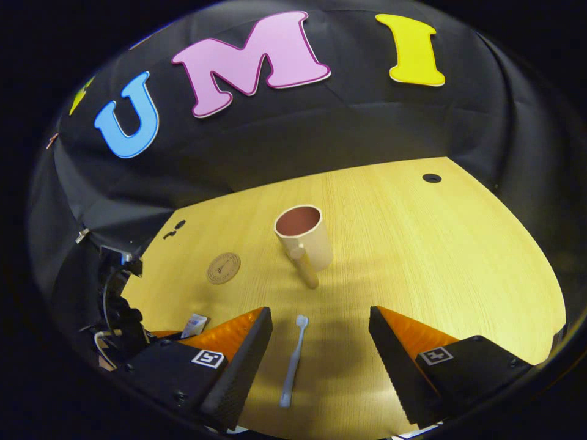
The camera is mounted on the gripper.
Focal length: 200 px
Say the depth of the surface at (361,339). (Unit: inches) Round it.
That's 8 inches.
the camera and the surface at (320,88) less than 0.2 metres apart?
No.
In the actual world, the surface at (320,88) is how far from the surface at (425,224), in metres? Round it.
Around 0.40 metres, point to point.
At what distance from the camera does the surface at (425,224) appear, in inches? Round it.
Roughly 12 inches from the viewpoint.
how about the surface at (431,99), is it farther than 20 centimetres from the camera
Yes.
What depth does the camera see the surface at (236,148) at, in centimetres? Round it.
Maybe 49 centimetres.
